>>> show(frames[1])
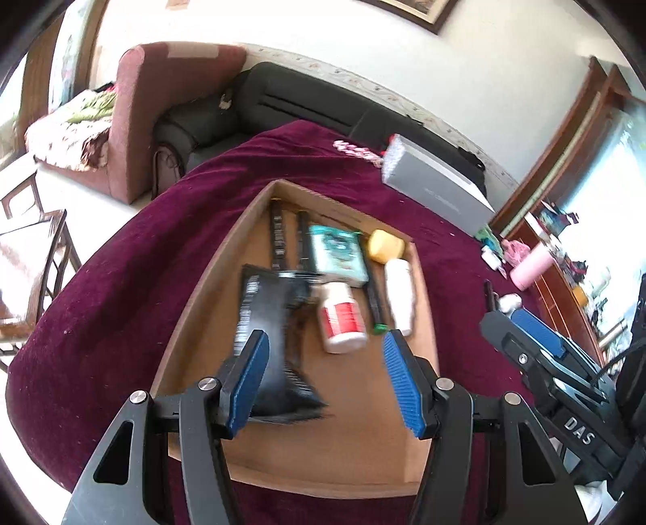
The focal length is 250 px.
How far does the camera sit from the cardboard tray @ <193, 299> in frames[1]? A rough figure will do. Around 6 inches.
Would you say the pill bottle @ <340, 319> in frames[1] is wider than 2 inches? nope
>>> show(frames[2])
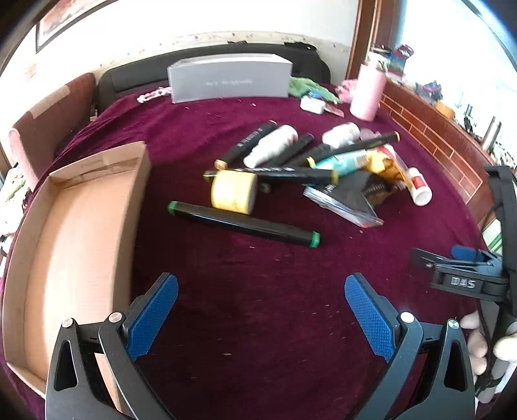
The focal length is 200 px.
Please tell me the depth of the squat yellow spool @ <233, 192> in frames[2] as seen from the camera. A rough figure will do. 7 inches.
